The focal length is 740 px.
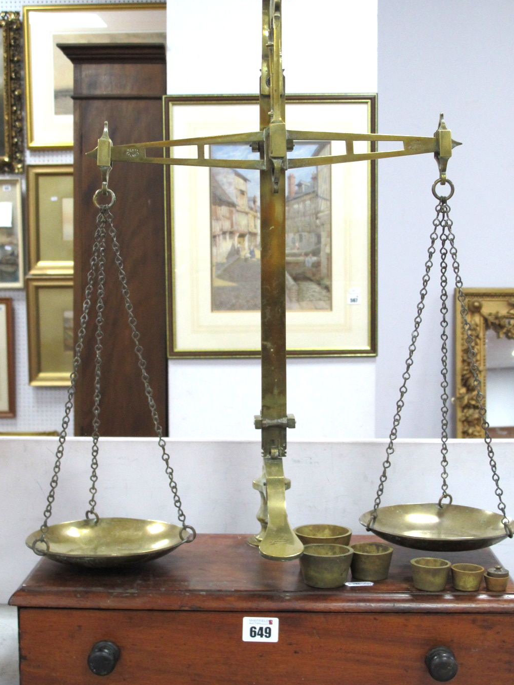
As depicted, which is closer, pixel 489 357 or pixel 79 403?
pixel 79 403

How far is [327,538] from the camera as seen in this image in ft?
3.93

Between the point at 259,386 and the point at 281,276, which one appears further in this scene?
the point at 259,386

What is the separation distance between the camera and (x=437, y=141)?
4.04 ft

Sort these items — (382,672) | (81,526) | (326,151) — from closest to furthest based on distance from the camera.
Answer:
(382,672)
(81,526)
(326,151)

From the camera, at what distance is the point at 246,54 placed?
2042mm

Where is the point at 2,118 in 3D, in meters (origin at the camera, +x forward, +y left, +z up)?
(2.75, 0.94, 0.83)

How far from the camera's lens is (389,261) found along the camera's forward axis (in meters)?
2.62

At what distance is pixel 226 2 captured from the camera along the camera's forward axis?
6.66 feet

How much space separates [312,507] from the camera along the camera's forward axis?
142 cm

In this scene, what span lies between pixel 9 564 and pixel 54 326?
1.47 m

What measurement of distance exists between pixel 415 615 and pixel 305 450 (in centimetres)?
42

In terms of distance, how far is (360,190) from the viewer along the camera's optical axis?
2.08 metres

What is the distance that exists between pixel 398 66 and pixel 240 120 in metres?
0.81

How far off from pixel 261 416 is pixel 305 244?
0.98m

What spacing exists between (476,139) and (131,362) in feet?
4.69

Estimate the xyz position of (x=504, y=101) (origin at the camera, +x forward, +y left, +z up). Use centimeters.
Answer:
(259, -86, 84)

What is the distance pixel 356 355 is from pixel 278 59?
107cm

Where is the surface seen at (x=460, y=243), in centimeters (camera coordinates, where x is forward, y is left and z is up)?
(262, -72, 35)

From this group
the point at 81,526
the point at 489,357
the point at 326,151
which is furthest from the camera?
the point at 489,357

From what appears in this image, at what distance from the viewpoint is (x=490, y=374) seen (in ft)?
8.42

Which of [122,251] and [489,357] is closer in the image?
[122,251]

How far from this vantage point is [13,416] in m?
2.81
